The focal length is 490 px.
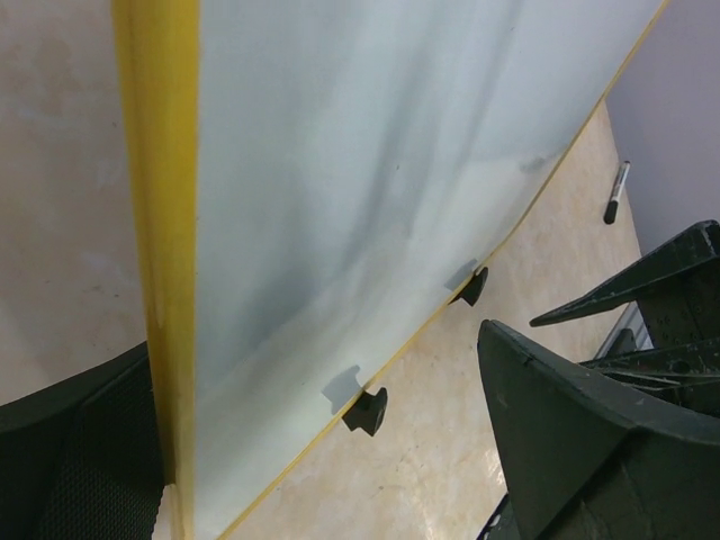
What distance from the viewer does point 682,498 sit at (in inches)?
2.47

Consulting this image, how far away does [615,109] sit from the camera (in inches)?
30.60

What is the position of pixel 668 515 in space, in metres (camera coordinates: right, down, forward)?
(0.041, 0.033, 0.066)

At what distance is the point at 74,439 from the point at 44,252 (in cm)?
15.1

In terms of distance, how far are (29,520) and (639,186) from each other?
0.90 metres

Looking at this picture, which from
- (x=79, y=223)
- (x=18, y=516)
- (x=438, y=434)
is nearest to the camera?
(x=18, y=516)

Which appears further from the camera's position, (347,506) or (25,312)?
(347,506)

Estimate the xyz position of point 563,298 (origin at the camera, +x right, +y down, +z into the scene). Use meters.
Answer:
(0.227, 0.032, 0.556)

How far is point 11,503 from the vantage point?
0.208 feet

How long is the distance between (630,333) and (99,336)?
2.185ft

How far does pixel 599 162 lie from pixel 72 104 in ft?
2.17

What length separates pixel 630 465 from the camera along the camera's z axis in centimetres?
7.4

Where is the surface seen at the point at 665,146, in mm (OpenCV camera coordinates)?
(464, -187, 757)

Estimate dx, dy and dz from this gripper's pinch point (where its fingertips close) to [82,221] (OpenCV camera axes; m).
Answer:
(-0.116, -0.041, 0.061)

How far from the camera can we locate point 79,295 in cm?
20.6

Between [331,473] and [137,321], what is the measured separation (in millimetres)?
152

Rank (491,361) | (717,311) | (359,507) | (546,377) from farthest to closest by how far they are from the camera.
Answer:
(359,507), (717,311), (491,361), (546,377)

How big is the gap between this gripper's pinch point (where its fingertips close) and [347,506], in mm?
201

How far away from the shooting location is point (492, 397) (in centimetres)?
13.6

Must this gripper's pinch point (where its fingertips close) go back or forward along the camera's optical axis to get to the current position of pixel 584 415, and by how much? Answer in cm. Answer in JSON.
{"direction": "back", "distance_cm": 6.2}

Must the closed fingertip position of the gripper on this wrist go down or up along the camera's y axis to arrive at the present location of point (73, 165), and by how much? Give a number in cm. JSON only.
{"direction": "up", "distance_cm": 6.6}

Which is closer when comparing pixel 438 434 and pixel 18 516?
pixel 18 516

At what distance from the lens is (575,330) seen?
1.871 feet

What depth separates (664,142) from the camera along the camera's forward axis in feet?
2.48

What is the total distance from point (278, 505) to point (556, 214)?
44.6cm

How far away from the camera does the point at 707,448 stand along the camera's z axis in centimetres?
5.9

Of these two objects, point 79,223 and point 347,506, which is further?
point 347,506
